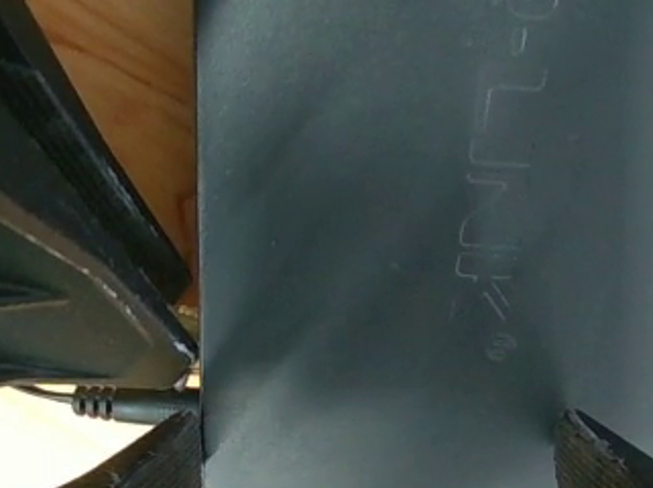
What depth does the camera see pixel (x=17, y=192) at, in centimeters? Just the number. 9.2
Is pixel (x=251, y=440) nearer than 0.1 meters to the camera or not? no
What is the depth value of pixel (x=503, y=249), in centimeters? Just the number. 13.2
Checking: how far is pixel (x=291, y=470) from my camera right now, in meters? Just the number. 0.148
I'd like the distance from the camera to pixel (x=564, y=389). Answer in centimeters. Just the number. 14.1
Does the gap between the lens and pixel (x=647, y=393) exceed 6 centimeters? yes
